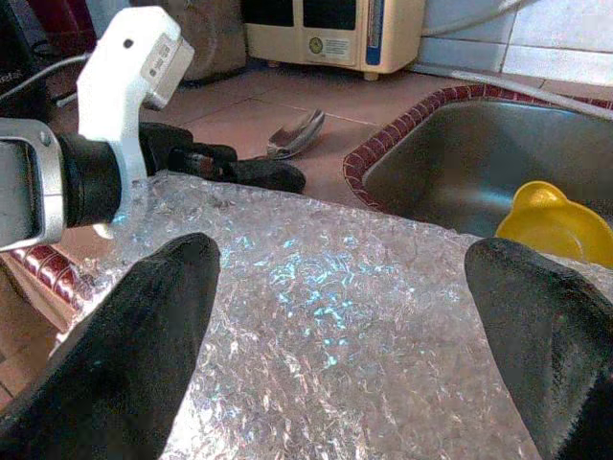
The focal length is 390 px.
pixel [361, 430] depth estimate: 0.119 metres.
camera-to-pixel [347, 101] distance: 0.444 metres.
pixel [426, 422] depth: 0.116 metres.
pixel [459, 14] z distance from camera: 0.521 metres.
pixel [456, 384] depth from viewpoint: 0.120 metres.
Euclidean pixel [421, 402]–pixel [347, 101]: 0.380 metres.
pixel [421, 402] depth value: 0.119 metres.
